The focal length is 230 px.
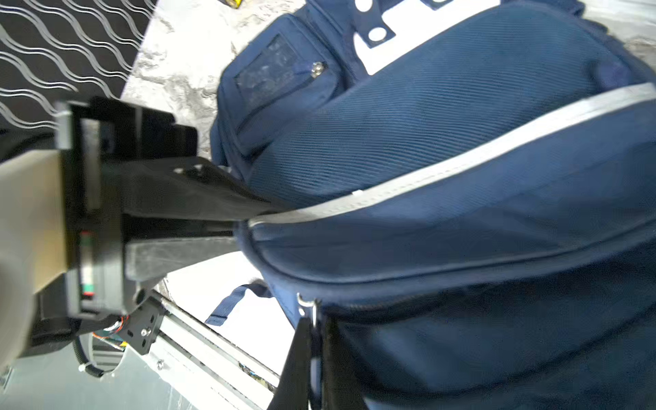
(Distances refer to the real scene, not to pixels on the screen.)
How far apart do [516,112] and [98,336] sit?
55.4 centimetres

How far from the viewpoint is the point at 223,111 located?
0.256 m

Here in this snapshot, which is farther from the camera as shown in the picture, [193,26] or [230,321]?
[193,26]

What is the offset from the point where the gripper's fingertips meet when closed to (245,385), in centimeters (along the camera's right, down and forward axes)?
(-9.5, 16.9, 19.9)

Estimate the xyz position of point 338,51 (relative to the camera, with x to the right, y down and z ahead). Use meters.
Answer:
(0.020, -0.143, 0.234)

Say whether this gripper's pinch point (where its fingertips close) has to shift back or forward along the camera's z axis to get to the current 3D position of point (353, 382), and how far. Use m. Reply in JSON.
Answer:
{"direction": "back", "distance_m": 0.032}

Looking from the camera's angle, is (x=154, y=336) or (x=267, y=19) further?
(x=267, y=19)

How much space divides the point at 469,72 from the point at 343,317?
13.4 cm

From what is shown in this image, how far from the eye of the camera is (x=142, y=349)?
345 mm

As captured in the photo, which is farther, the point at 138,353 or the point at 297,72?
the point at 138,353

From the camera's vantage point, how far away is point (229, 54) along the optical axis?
0.425 meters

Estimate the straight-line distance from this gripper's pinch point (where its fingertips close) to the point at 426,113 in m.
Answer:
0.112

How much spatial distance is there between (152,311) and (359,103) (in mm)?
415

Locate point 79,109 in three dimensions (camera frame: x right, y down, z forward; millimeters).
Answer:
(-120, -43, 114)

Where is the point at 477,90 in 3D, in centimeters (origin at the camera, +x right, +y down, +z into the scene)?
(8.1, -5.3, 11.7)

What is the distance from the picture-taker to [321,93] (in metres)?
0.220

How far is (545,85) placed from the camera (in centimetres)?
11.1

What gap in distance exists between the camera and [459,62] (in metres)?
0.127

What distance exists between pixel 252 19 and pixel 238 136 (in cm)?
30.5

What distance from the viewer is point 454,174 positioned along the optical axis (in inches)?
4.06

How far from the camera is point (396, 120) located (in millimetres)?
125

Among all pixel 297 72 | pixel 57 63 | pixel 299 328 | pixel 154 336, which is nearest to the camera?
pixel 299 328

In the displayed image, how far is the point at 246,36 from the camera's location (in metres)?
0.419

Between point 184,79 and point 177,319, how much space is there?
16.27 inches

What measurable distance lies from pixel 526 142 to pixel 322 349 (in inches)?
4.53

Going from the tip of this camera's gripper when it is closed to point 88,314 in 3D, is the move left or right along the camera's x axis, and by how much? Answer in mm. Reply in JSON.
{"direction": "left", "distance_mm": 119}

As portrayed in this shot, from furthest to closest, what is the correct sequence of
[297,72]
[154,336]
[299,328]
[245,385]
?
1. [154,336]
2. [245,385]
3. [297,72]
4. [299,328]
